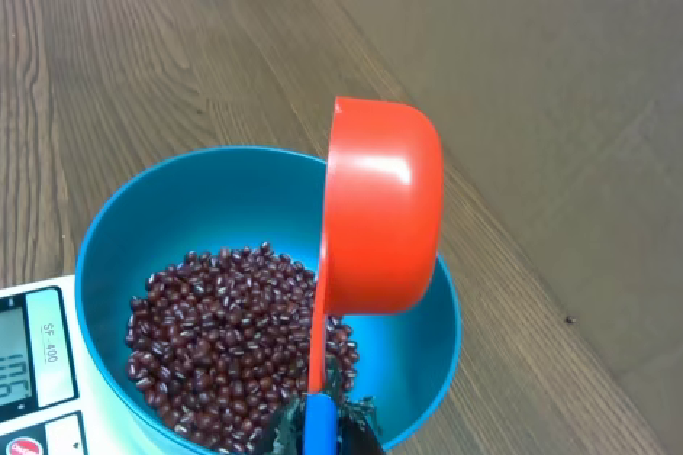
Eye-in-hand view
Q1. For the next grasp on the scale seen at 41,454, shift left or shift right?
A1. Left

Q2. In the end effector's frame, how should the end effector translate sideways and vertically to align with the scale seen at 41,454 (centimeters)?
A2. 13.1 centimeters to the left, 9.5 centimeters down

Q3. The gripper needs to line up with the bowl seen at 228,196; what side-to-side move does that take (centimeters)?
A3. 6.0 centimeters to the left

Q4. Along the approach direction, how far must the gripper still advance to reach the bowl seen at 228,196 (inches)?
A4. About 7.2 inches

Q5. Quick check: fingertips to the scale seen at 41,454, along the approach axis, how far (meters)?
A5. About 0.081 meters

